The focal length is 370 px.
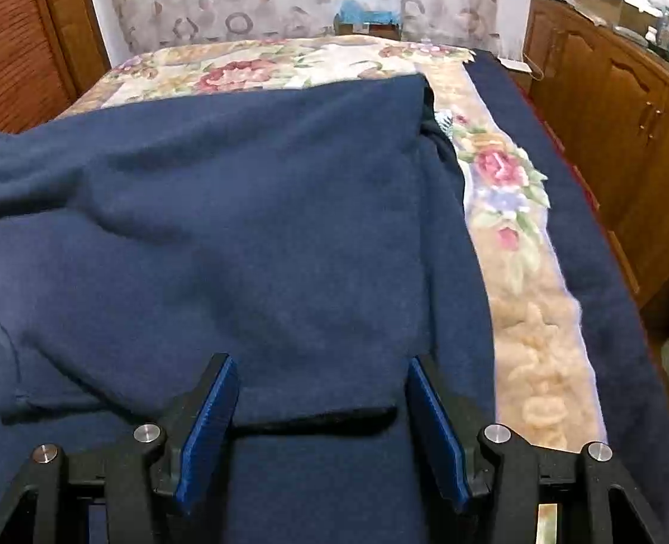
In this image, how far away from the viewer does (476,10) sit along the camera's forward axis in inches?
59.00

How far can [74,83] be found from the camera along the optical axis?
37.05 inches

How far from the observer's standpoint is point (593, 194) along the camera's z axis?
1256mm

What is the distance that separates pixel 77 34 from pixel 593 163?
2.08 metres

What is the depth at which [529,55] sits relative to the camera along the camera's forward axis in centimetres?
158.9

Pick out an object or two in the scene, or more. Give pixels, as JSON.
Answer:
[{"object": "floral bedspread", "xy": [510, 197]}]

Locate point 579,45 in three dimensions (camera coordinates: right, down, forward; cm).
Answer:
(107.9, -98.2, 111.7)

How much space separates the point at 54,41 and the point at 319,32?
1.33 m

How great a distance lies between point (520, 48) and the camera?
162.2 cm

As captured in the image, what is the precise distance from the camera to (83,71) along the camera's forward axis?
0.97 metres

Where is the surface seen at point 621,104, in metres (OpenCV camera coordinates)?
(1.079, -0.621, 0.961)

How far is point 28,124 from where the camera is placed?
0.77 meters

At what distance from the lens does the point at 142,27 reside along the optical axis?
1583mm

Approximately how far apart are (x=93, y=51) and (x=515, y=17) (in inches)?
80.62
